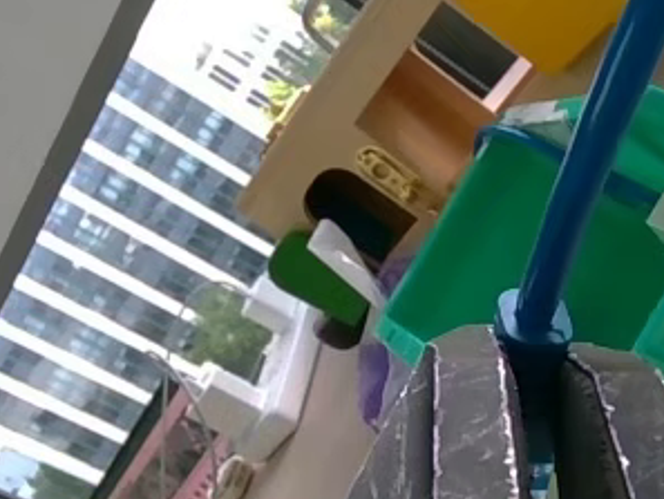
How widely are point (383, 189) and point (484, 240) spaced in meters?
0.12

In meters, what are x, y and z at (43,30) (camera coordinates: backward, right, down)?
(-0.858, -0.254, -0.194)

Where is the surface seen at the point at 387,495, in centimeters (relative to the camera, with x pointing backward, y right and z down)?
(-6.7, 0.4, 1.9)

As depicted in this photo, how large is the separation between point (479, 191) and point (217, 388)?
14.10 inches

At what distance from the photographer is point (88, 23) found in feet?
2.80

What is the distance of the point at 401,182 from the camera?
0.47m

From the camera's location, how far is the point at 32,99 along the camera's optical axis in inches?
34.43

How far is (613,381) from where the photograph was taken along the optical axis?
0.08 meters

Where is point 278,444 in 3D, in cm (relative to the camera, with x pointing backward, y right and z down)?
(-68.6, -4.1, 15.1)

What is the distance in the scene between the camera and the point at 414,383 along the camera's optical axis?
8.1 cm

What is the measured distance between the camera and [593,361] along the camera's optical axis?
84mm

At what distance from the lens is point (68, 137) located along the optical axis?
0.89m

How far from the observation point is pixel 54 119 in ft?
2.88

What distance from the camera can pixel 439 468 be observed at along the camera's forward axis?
68 millimetres
